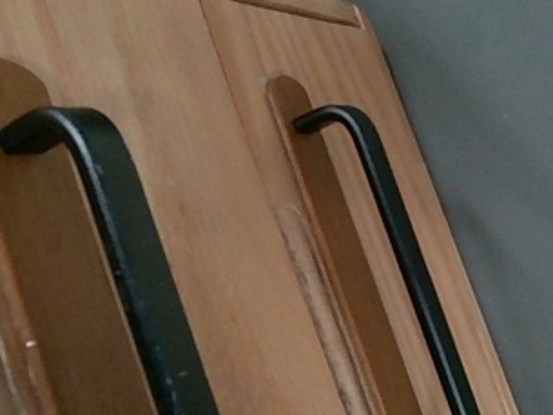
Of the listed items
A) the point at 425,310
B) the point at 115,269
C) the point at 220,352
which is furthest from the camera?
the point at 425,310

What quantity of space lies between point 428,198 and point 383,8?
4.76 inches

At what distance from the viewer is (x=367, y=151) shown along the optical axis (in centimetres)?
29.8

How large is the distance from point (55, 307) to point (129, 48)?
103mm

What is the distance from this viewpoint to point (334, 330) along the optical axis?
28.3 centimetres

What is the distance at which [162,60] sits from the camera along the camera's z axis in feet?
0.838

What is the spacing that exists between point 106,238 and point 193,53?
0.127 m

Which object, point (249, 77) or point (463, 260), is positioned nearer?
point (249, 77)

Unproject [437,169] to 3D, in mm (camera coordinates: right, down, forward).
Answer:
(98, -23, 417)

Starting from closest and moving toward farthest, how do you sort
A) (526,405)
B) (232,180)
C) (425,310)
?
(232,180) < (425,310) < (526,405)

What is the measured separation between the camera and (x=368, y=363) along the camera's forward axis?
0.290 metres

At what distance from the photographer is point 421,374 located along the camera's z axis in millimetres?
315

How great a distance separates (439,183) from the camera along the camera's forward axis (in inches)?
16.44

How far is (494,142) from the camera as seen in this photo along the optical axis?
1.299 feet

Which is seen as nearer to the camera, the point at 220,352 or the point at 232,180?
the point at 220,352

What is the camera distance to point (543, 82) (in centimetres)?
37.6

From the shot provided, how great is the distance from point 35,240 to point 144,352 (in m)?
0.045

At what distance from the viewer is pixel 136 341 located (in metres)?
0.162

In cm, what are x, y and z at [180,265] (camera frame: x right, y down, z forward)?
(-3.0, 1.8, 22.6)

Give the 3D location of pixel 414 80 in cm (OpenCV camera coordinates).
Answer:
(8.4, -7.7, 41.8)

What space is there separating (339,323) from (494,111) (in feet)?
0.585

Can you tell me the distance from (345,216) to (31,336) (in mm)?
173
